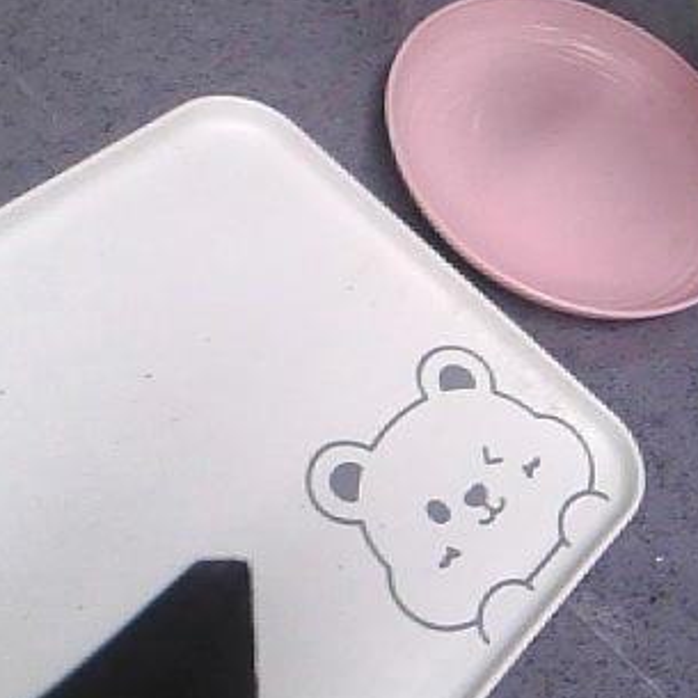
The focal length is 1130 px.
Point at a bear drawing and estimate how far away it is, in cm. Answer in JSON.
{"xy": [461, 497], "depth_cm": 47.0}
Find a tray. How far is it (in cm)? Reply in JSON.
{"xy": [186, 355], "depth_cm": 45.9}
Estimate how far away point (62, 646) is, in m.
0.391
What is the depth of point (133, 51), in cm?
53.3
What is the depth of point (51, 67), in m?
0.514
